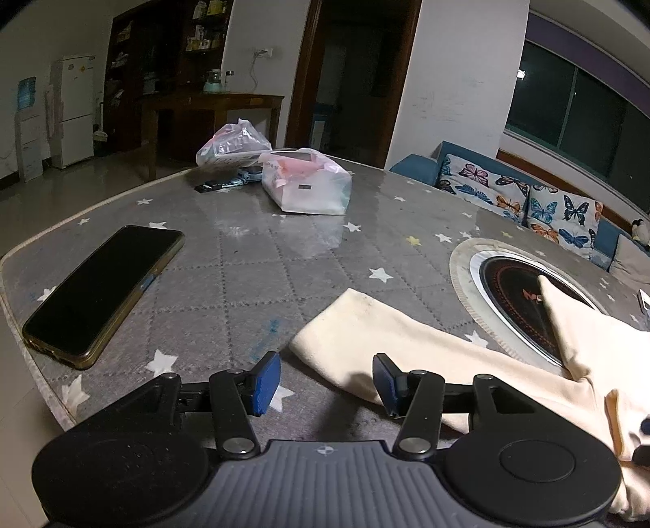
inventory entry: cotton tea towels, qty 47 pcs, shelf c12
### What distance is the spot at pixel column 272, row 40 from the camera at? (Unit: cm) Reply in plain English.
Its depth is about 189.5 cm.

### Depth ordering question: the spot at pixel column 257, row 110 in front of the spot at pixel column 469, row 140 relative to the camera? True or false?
False

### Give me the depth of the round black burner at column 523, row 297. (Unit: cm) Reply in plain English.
Roughly 31.0 cm.

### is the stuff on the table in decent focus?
yeah, the things on the table look fairly sharp and easy to make out.

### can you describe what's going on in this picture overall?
a table with a grey quilted, star-patterned cover fills most of the view, with a phone, a beige piece of fabric and some plastic-wrapped things on it. a black gripper sits along the bottom edge. behind the table there's a blue sofa with butterfly cushions, a doorway, a wooden shelf unit and a white fridge.

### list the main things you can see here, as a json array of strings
["smartphone", "beige fabric", "star-patterned table cover", "round black panel set in the table", "plastic-wrapped packages", "blue sofa", "butterfly cushions", "white fridge", "water dispenser", "wooden shelves", "doorway", "black gripper"]

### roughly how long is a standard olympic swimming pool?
it's 50 metres long.

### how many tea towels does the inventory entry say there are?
47 pcs

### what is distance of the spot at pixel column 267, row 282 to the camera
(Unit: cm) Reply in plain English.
The spot at pixel column 267, row 282 sits about 24.1 cm away.

